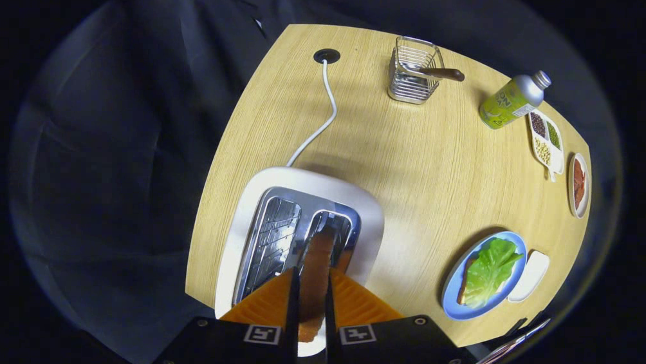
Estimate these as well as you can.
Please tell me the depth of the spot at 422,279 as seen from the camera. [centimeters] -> About 29.1 centimeters from the camera.
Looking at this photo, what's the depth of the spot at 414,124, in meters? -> Estimated at 0.335 meters.
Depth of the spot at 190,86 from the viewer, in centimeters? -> Approximately 53.8 centimeters.
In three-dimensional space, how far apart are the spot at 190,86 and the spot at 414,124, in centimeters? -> Just about 68.6 centimeters.
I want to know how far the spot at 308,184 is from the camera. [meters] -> The depth is 0.173 meters.
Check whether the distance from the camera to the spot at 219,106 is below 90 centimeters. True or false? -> true
